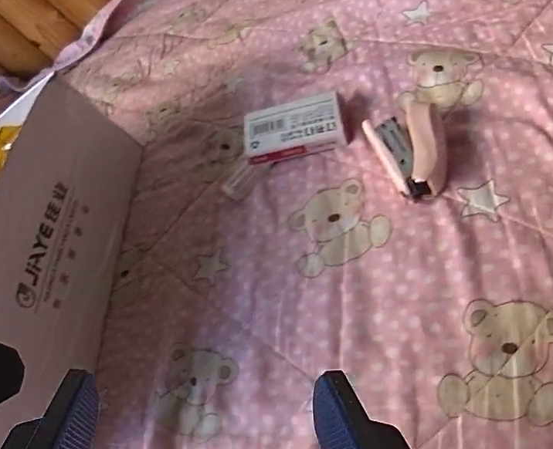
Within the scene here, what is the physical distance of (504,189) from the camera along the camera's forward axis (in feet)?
0.77

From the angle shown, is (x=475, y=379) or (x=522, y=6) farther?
(x=522, y=6)

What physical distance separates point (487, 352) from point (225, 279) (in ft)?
0.56

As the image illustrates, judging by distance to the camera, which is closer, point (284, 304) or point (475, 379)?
point (475, 379)

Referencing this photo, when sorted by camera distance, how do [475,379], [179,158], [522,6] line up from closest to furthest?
[475,379] < [522,6] < [179,158]

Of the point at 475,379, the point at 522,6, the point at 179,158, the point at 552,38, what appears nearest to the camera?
the point at 475,379

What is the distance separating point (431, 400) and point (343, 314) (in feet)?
0.22

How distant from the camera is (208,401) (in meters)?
0.26

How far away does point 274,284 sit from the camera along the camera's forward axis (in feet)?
0.92

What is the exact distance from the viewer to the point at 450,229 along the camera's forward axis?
23.9cm

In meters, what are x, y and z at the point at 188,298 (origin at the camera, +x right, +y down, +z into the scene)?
(-0.059, 0.049, 0.310)

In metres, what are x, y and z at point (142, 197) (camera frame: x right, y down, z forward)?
(-0.117, -0.024, 0.407)

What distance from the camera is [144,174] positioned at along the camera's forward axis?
42.6 cm

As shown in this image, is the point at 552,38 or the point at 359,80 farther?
the point at 359,80

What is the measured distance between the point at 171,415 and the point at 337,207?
0.527ft

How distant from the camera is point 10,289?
274 mm

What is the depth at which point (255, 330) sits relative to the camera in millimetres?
271

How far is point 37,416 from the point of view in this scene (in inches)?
10.29

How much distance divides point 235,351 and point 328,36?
0.27 meters

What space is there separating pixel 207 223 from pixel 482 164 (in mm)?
193

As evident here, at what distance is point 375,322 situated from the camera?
235 mm

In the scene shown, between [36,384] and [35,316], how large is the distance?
47mm

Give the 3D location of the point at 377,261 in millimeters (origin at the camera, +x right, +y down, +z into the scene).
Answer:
(55, 20, 254)
